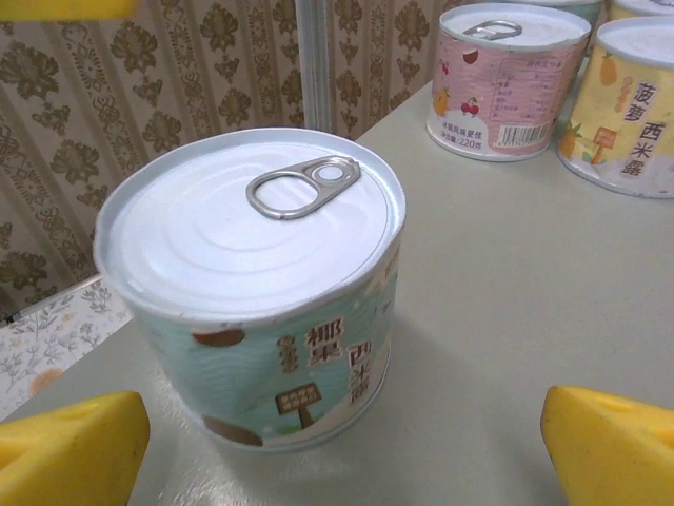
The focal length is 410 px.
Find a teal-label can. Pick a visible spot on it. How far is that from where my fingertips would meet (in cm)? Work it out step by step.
Where the fingertips would meet: at (345, 409), depth: about 9.3 cm
Teal-label can: at (253, 295), depth: about 8.3 cm
Forward = object depth - fingertip depth = 8.3 - 9.3 = -1.0 cm
Right of the fingertips: about -1.9 cm
Down from the fingertips: about -2.7 cm
Distance = sqrt(forward^2 + right^2 + down^2) = sqrt((-1.0)^2 + (-1.9)^2 + (-2.7)^2) = 3.4 cm
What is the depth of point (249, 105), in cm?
78.1
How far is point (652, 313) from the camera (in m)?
0.15
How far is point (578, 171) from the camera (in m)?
0.22
